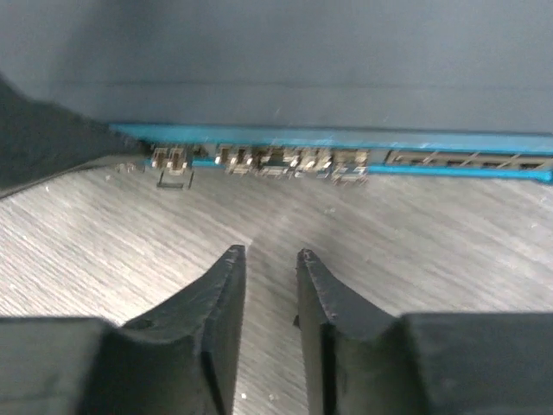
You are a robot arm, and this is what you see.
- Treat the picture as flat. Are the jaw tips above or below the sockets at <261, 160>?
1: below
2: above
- 1
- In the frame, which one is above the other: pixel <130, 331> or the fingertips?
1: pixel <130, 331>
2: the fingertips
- 2
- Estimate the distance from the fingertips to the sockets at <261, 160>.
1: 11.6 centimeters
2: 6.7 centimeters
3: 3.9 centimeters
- 3
